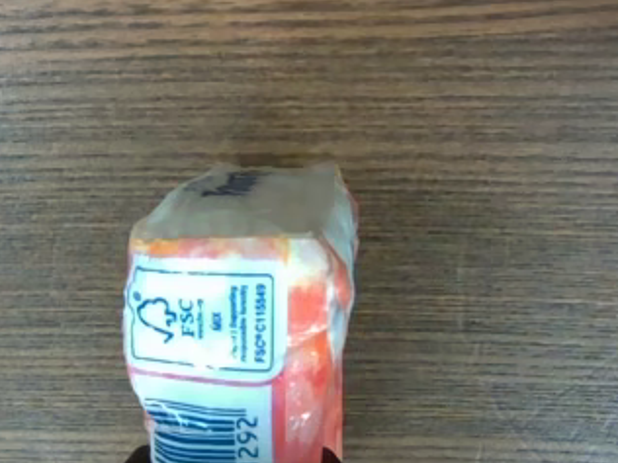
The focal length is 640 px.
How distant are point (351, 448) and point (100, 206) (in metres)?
0.076

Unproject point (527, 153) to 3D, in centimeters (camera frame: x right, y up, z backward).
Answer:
(4.1, 1.5, -12.7)

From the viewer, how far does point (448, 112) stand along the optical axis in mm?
125

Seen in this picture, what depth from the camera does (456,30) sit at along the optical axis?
121 millimetres

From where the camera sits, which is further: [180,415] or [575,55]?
[575,55]

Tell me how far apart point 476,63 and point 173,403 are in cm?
8.6

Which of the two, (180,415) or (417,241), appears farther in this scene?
(417,241)

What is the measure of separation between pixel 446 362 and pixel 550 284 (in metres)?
0.026

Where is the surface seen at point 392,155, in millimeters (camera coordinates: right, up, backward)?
(16, 15, -126)

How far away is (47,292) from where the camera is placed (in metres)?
0.129

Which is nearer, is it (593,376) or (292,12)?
(292,12)

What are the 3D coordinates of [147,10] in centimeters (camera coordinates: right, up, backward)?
(-3.0, 4.2, -11.7)

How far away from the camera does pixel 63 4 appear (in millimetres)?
116

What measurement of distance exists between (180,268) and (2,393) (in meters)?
0.091

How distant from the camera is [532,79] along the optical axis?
124mm

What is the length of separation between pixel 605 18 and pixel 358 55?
4.5 cm

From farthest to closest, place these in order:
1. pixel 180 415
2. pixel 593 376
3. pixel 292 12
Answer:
pixel 593 376 > pixel 292 12 > pixel 180 415

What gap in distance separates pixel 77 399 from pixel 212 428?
78 mm

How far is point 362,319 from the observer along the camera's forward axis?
0.438 feet

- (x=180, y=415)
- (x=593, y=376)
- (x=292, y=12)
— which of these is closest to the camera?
(x=180, y=415)

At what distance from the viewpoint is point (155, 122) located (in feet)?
0.400

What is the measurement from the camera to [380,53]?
121mm

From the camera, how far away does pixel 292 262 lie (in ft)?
0.227
